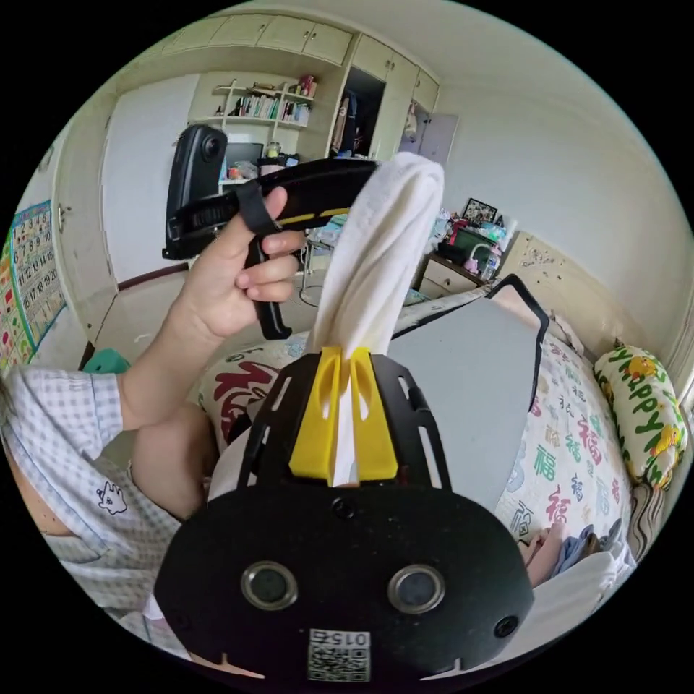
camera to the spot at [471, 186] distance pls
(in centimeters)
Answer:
Its depth is about 159.3 centimeters.
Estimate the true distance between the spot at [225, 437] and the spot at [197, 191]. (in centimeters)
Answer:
They're about 187.5 centimeters apart.
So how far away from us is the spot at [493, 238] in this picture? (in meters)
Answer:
Close to 1.388 meters.
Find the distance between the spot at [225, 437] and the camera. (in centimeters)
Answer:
It's roughly 31.3 centimeters from the lens.
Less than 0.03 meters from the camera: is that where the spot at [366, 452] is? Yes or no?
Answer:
no
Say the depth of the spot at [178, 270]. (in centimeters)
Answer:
Its depth is about 177.9 centimeters.
